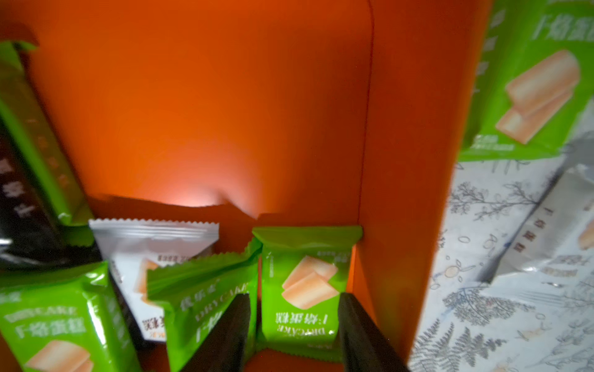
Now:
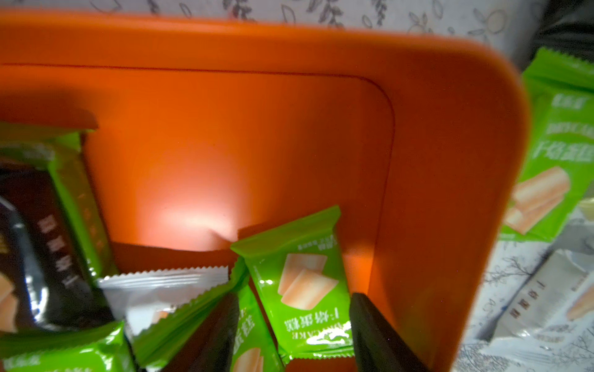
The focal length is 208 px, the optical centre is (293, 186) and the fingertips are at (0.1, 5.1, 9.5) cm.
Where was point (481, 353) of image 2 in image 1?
[483, 296]
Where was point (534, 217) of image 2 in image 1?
[537, 121]
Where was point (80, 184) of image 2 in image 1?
[28, 108]
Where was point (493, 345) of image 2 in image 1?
[496, 284]
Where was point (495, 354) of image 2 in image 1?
[499, 296]
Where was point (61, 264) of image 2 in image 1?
[10, 190]
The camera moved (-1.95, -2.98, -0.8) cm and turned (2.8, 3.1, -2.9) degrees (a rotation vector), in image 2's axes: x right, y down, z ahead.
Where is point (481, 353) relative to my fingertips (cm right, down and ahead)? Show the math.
Same point in image 1: (483, 296)
Lens distortion: small, but non-square pixels can throw off triangulation
Estimated depth ~ 14.0 cm
Right of the camera ~ 12.6 cm
Down from the camera ~ 10.5 cm
Offset = (right, down, depth) - fingertips = (12.6, 10.5, 14.0) - (0.1, 5.1, 9.5) = (12.5, 5.4, 4.5) cm
Between the fingers? no
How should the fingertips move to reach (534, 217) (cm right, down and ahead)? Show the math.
Same point in image 1: (537, 121)
Lens distortion: small, but non-square pixels can throw off triangulation
Estimated depth ~ 10.2 cm
Right of the camera = (x - centre x) * depth / focal length = (534 - 293) * 10.2 / 208 = 11.8 cm
Down from the camera = (y - centre y) * depth / focal length = (217 - 186) * 10.2 / 208 = 1.5 cm
Offset = (right, down, depth) - fingertips = (11.8, 1.5, 10.2) - (0.1, 5.1, 9.5) = (11.7, -3.6, 0.7) cm
Between the fingers? no
